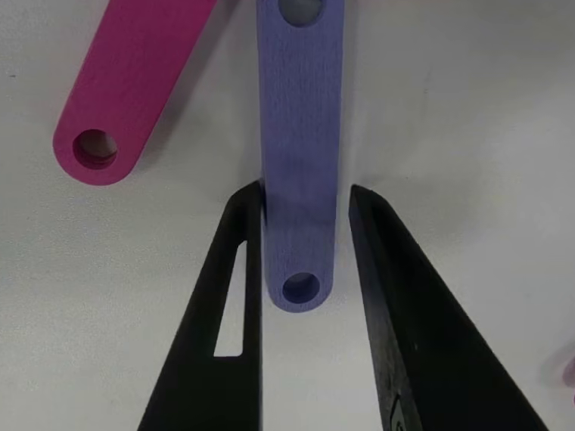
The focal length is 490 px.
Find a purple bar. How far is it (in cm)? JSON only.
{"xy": [299, 127], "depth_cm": 10.5}
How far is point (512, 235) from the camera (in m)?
0.136
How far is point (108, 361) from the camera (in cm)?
13.5
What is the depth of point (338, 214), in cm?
12.2
